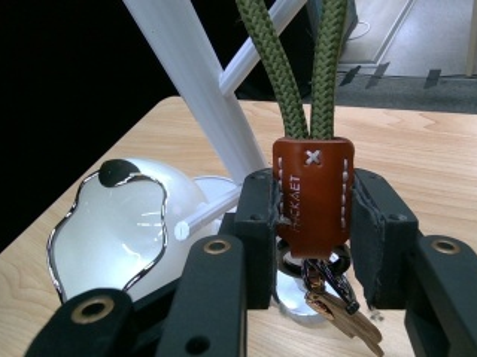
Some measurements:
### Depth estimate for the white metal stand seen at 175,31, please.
~11.3 cm

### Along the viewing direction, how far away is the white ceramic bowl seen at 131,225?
~30.1 cm

